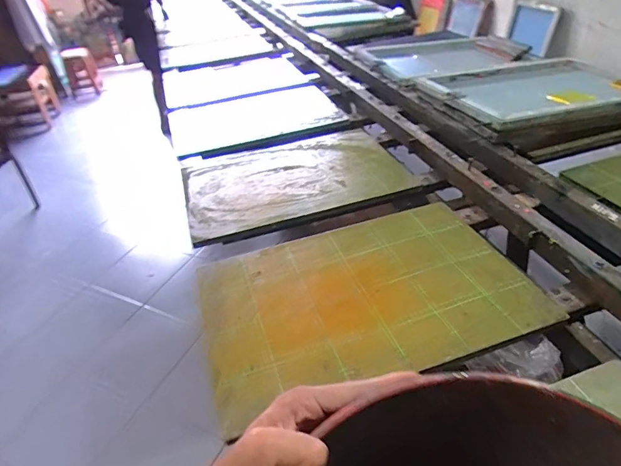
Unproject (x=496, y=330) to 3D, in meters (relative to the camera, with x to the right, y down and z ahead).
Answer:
(0.313, 0.163, 0.709)

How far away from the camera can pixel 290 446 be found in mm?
239

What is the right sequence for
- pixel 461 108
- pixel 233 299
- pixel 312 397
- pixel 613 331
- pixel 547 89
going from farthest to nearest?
pixel 613 331
pixel 547 89
pixel 461 108
pixel 233 299
pixel 312 397

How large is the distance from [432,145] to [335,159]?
27.5 cm

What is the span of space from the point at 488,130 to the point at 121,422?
2.037 meters

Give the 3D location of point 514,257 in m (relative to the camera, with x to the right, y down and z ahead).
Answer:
(0.619, 0.073, 1.279)

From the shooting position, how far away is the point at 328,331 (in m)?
0.718

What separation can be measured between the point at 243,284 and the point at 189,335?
127.3cm

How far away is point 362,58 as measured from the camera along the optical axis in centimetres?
187.2

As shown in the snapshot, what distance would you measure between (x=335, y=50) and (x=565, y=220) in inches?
56.00

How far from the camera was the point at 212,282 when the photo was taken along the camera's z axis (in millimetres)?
879

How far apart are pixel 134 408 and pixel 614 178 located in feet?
6.936

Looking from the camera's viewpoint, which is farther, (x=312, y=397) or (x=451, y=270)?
(x=451, y=270)

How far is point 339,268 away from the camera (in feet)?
2.859

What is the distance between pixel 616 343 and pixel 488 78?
1153 mm

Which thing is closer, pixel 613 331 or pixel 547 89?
pixel 547 89

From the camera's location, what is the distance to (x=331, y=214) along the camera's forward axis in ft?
3.439

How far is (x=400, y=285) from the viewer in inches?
31.80

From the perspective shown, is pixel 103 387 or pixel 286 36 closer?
pixel 103 387

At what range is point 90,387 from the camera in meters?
2.052

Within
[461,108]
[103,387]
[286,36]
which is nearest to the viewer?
[461,108]

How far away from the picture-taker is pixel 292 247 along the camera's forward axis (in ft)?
3.059

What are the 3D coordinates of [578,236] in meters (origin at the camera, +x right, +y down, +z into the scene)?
(0.579, 0.007, 0.912)
